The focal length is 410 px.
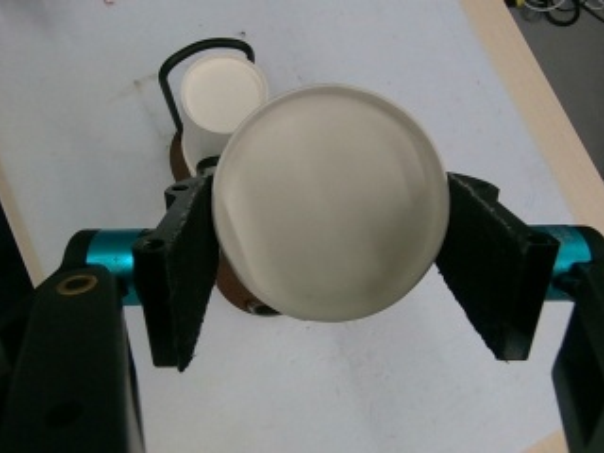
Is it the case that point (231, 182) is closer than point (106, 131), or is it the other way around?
point (231, 182)

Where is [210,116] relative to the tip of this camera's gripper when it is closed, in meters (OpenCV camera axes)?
(-0.062, -0.073, 0.133)

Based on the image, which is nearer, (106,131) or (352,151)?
(352,151)

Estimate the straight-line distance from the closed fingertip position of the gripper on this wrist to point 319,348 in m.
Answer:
0.287

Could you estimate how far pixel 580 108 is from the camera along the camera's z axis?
1.195 meters

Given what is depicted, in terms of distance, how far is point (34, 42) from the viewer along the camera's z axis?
0.388 m

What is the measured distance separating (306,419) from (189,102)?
282 millimetres

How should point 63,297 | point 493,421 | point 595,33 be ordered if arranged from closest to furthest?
1. point 63,297
2. point 493,421
3. point 595,33

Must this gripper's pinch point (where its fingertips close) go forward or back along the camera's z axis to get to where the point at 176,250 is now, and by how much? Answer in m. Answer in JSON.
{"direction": "back", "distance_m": 0.034}

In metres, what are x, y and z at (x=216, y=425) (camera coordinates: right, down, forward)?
(-0.074, 0.172, 0.352)

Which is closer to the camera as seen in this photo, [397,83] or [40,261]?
[40,261]

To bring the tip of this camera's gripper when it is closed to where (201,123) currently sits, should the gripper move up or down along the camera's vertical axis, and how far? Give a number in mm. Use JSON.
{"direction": "up", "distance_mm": 68}

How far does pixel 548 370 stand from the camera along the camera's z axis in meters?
0.406

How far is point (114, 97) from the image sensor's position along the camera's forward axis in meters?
0.390

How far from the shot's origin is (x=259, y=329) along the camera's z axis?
1.229 ft

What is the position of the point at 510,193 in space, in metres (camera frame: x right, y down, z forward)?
(0.220, -0.035, 0.436)

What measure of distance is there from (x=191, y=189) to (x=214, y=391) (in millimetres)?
304

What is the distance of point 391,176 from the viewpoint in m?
0.104

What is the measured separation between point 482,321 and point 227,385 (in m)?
0.311

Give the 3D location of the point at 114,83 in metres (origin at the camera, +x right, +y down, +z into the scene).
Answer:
(-0.182, -0.138, 0.392)

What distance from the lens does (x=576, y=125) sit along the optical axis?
3.885 feet

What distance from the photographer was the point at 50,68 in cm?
38.6

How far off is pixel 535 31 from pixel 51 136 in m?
1.339

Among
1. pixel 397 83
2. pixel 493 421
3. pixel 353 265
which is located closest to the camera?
pixel 353 265

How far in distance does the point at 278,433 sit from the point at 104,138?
0.312 meters

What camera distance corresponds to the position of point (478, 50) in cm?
45.5
